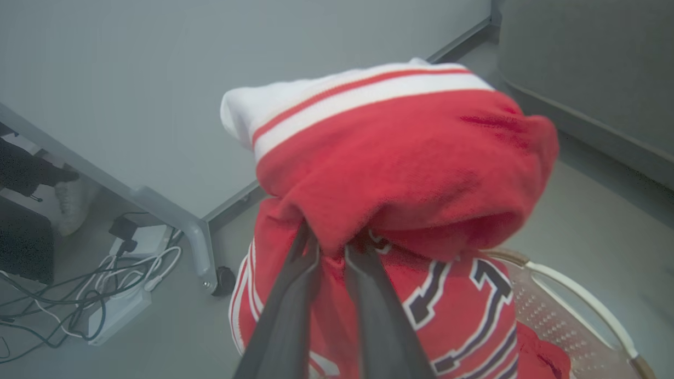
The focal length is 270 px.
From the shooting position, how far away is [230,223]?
29.16 inches

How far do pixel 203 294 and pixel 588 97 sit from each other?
818mm

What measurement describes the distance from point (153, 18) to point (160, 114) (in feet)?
0.513

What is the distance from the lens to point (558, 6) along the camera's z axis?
1.055ft

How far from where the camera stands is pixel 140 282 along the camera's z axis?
0.714 m

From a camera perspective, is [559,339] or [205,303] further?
[205,303]

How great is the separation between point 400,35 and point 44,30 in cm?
62.8

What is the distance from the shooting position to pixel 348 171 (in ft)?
0.237

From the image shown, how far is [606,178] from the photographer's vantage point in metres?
0.442

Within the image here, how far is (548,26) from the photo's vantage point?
343mm

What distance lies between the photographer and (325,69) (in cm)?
57.1

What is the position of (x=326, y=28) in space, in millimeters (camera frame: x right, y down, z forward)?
(-22, -316, 515)

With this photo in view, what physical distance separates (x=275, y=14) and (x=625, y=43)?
1.597 ft

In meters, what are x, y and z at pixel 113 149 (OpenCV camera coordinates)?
(-0.400, -0.071, 0.464)

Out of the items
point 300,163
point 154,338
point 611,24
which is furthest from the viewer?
point 154,338

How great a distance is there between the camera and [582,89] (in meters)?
0.350
